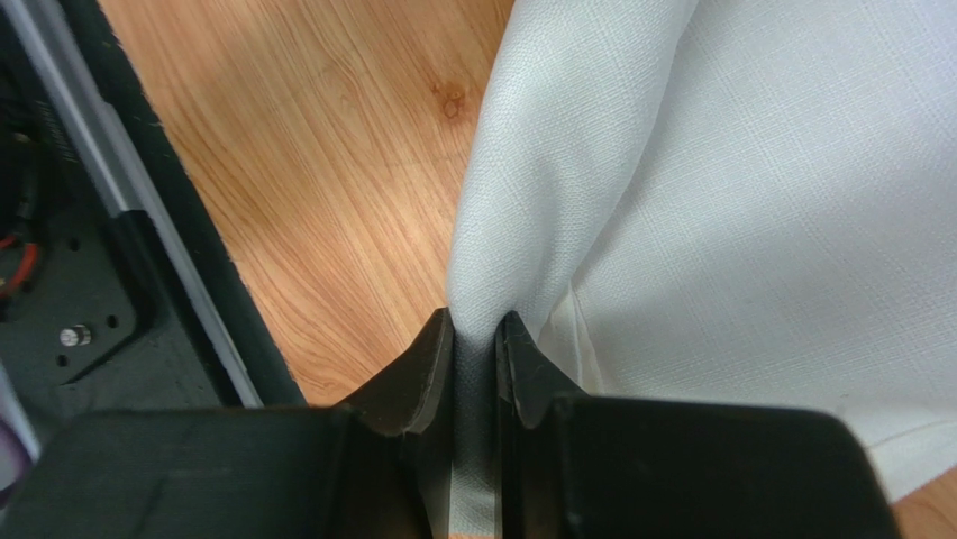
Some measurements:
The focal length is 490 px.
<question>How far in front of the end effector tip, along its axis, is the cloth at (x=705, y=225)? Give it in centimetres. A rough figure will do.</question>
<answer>2 centimetres</answer>
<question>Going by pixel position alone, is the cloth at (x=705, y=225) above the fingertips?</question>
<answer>yes</answer>
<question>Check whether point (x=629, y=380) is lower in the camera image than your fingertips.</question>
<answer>yes</answer>
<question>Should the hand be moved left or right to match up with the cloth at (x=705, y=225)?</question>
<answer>right</answer>
